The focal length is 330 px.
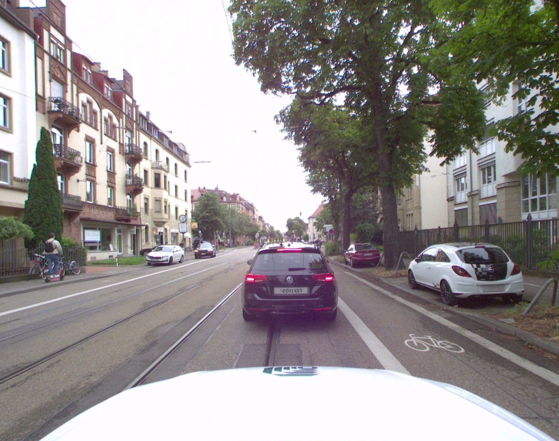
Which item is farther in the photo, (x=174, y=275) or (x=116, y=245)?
(x=116, y=245)

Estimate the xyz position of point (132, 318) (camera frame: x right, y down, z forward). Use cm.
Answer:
(-300, 200, 679)

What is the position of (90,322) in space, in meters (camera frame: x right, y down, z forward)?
(-3.73, 1.99, 6.56)

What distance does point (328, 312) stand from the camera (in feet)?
18.3

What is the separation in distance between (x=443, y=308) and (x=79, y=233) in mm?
29035

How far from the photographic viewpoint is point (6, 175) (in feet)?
71.0

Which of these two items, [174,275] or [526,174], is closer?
[526,174]

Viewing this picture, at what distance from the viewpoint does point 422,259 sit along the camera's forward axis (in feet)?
32.2

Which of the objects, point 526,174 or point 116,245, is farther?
point 116,245

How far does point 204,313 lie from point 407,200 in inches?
1479

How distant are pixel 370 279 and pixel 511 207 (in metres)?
14.7

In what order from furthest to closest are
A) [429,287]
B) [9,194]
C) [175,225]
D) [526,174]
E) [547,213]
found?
[175,225] → [9,194] → [547,213] → [429,287] → [526,174]

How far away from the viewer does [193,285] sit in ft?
39.9

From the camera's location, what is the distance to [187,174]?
59682 mm

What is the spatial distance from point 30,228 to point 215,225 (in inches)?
2452

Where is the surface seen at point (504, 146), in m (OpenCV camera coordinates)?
(3.92, -1.27, 5.83)

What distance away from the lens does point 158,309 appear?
298 inches

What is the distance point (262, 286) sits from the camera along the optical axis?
5.66 m

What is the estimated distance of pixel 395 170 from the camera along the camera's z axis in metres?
15.6

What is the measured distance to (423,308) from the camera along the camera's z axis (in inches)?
299

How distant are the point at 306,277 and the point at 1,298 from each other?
415 inches

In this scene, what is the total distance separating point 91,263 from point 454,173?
3049 centimetres

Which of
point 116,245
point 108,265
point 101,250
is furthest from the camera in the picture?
point 101,250
